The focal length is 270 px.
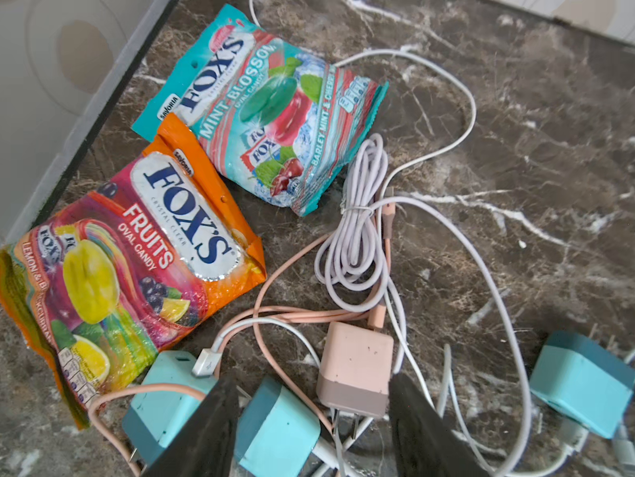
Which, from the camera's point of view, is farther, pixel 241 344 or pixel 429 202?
pixel 429 202

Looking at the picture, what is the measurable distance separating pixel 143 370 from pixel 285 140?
0.172 metres

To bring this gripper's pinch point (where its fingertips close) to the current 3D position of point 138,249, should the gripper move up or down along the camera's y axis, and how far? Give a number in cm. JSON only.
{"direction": "up", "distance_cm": 4.4}

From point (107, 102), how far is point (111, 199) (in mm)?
180

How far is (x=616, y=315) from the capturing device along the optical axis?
0.677 ft

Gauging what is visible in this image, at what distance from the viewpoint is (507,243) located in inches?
8.45

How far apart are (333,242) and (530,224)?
0.165 m

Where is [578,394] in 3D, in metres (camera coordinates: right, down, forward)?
(0.164, 0.092, 0.171)

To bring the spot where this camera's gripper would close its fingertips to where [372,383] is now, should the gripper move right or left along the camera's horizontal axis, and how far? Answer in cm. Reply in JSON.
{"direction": "right", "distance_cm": 3.6}

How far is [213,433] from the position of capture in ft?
0.231

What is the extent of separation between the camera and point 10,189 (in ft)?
0.760

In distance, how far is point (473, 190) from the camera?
224 mm

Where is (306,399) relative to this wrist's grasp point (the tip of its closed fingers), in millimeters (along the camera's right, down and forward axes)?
(-5, 48, 81)

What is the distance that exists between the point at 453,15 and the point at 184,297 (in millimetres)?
340

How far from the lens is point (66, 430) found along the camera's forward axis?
0.173 m

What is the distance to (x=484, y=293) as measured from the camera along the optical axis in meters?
0.205

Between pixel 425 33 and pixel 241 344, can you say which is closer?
pixel 241 344

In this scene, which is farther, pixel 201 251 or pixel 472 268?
pixel 472 268

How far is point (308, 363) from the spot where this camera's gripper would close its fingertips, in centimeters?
10.0

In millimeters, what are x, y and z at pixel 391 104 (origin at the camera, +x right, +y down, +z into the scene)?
(66, -112, 240)

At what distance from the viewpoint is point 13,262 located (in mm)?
174

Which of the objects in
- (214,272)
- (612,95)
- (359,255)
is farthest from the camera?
(612,95)

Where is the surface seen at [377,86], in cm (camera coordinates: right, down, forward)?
(4.9, -11.6, 21.9)

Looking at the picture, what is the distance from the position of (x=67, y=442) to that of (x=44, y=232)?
0.131 metres

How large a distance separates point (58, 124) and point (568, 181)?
0.468 m

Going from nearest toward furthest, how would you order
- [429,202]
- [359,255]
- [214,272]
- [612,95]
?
[214,272]
[359,255]
[429,202]
[612,95]

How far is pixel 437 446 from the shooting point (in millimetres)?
63
